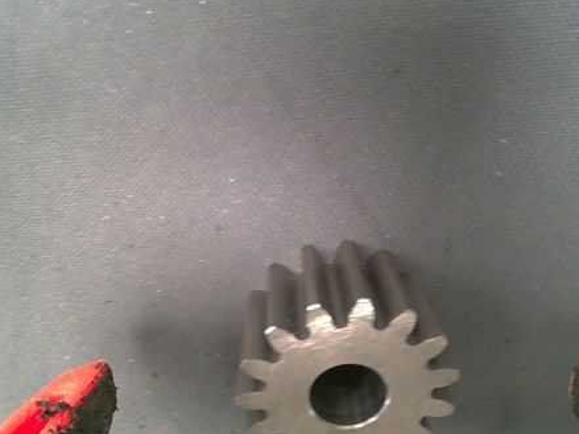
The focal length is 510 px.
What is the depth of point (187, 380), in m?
0.127
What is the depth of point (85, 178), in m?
0.104
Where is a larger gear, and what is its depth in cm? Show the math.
Location: (365, 360)
Edge pixels: (242, 341), (458, 372)
Size in the image = √((458 - 242)² + (372 - 341)²) = 218 px
Actual size ≈ 4.2 cm
Depth = focal length · actual size / size in the image = 510 · 4.2 / 218 = 9.8 cm
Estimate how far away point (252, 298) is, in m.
0.113
